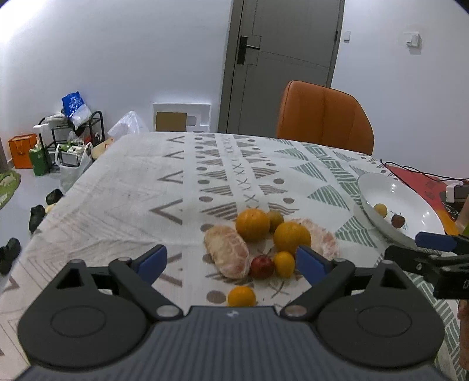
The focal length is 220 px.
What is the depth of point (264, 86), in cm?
154.4
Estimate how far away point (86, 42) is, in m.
1.129
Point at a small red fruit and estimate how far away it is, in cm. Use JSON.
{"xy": [261, 266], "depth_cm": 20.6}
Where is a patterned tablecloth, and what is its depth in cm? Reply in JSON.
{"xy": [123, 188], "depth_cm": 30.3}
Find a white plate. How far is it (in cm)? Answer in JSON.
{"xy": [416, 199], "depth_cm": 33.6}
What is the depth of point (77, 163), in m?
1.285
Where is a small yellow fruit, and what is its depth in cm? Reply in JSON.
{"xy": [284, 264], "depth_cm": 20.9}
